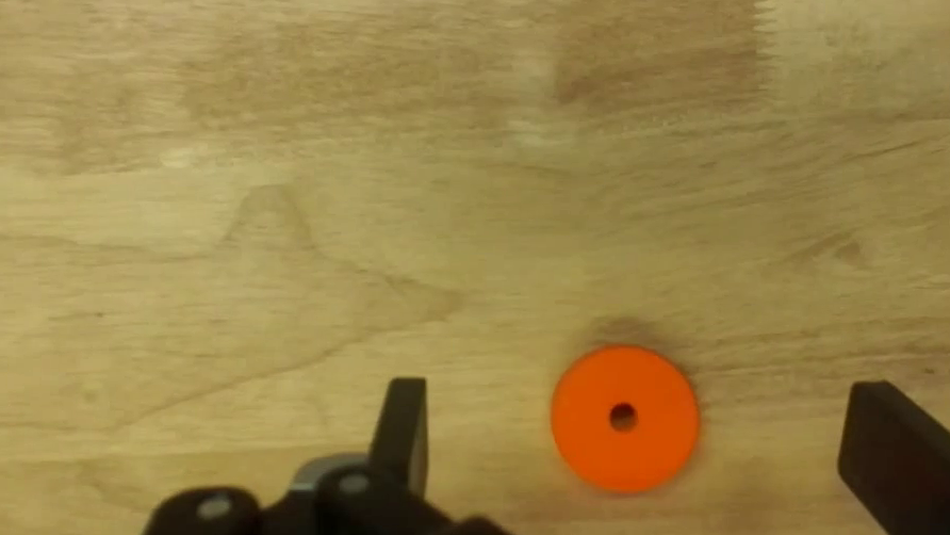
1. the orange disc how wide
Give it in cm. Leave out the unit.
3.9
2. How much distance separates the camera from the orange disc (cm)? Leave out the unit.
20.1
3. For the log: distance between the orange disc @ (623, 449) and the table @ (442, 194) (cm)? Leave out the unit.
8.3
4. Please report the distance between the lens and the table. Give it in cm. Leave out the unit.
21.3
